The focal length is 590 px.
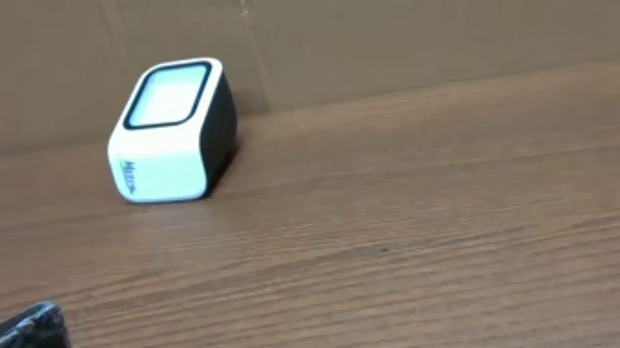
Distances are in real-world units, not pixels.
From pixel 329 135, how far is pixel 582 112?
0.764 feet

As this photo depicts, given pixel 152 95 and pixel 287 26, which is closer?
pixel 152 95

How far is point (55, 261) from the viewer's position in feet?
1.640

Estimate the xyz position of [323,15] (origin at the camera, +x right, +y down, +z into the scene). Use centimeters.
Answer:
(1.5, -16.4, 59.8)

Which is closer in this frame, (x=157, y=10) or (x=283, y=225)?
(x=283, y=225)

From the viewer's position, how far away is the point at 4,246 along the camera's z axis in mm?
539

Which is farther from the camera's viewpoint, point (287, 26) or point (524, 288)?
point (287, 26)

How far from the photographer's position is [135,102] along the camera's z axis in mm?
556

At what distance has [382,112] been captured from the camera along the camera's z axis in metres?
0.592

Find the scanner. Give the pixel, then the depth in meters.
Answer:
[172,132], 0.512 meters

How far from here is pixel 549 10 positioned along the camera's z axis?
1.832 ft

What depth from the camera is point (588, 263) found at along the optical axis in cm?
34.8

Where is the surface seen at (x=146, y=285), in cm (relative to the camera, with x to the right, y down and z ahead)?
(-11.6, 7.9, 44.2)

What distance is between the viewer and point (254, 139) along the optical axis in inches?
23.92

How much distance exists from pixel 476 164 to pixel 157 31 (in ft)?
1.216

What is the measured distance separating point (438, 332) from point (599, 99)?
0.982 ft

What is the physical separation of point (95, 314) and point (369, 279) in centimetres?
19.2

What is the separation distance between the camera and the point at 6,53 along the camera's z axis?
678 millimetres
